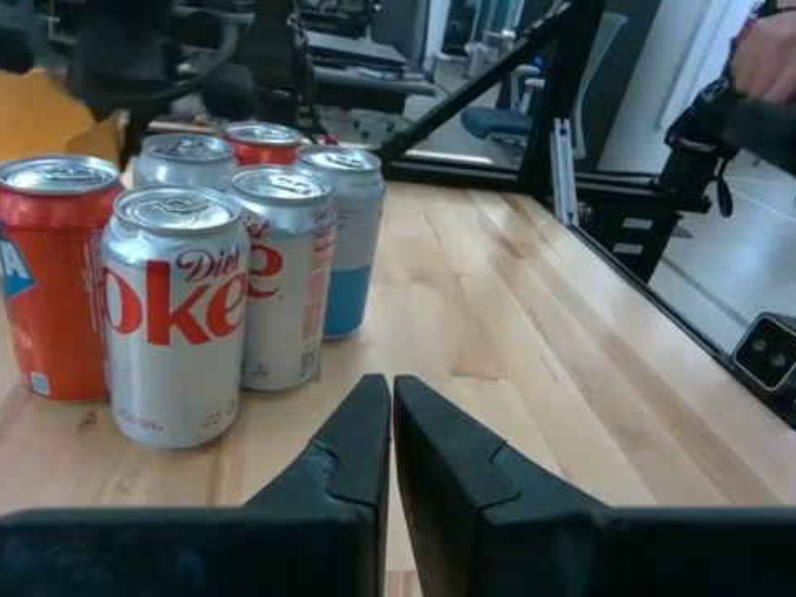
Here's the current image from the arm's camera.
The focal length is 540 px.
- Give me the in-plane correction for aiming the gripper at the soda can at (174,241). I need it in cm.
- 7.7 centimetres left, 0.6 centimetres up
- Does the hand's line of travel pass the red can at (266,141) at a distance of 3 centimetres or less? Yes or no?
- No
